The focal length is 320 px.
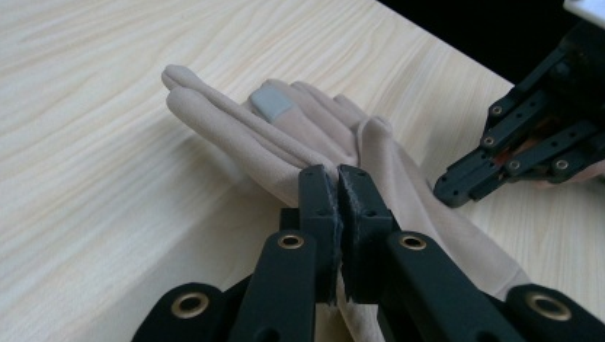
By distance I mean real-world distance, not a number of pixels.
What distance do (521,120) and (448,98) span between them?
0.117 m

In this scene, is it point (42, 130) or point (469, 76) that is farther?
point (469, 76)

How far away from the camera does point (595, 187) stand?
287 millimetres

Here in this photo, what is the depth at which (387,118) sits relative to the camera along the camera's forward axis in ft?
0.852

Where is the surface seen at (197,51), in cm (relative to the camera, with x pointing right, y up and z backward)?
(-7.9, 8.9, -23.7)

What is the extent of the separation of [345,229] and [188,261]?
0.099m

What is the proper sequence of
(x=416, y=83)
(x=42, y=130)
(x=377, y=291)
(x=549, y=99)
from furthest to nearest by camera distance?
(x=416, y=83)
(x=549, y=99)
(x=42, y=130)
(x=377, y=291)

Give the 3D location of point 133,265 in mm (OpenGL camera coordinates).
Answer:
(-78, -44, -145)

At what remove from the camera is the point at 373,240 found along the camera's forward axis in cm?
7.7

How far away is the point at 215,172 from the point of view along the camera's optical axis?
185 millimetres

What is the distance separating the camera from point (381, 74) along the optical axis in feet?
0.960

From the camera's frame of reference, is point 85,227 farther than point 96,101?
No

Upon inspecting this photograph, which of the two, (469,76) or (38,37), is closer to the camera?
(38,37)

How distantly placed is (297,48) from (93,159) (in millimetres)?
183

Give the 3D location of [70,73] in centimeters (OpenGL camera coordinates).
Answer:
(-14.2, 6.0, -19.3)

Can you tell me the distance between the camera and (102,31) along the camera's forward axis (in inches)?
8.68

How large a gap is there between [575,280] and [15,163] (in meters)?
0.347

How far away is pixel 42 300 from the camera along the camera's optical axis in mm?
128

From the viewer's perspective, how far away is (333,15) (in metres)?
0.325

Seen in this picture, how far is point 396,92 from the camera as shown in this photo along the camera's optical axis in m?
0.285

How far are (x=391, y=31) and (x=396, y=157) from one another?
194mm

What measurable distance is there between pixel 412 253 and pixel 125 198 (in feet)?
0.484

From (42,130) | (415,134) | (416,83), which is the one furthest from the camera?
(416,83)
